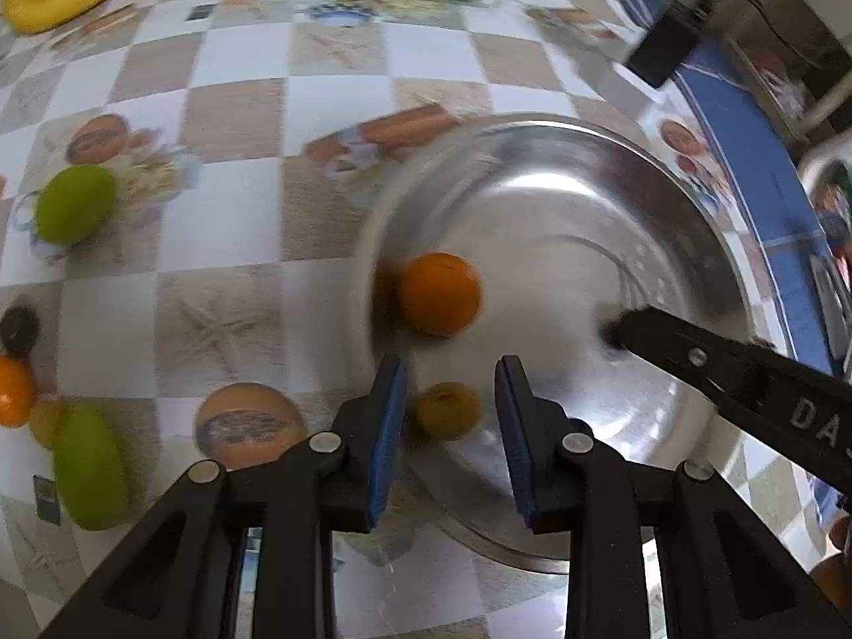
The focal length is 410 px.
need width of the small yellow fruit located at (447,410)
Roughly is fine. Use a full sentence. The physical width of the small yellow fruit located at (447,410) comes out to 3 centimeters.
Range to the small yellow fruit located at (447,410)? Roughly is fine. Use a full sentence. The picture puts the small yellow fruit located at (447,410) at a depth of 15 centimeters.
